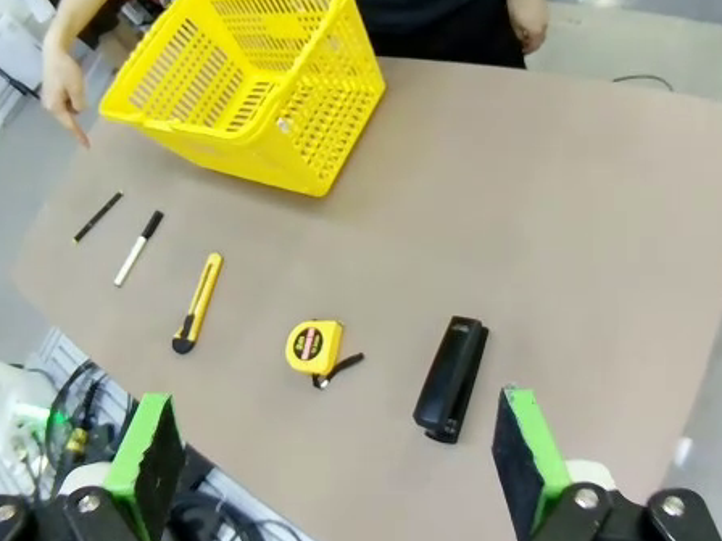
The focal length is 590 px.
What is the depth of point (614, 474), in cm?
43.8
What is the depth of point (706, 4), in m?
1.615
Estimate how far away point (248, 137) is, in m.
0.590
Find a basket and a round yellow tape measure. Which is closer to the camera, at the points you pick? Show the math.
Basket: pixel (260, 42), depth ≈ 87.8 cm
Round yellow tape measure: pixel (315, 343), depth ≈ 63.6 cm
Compare the depths: 63.6 < 87.8
Closer: round yellow tape measure
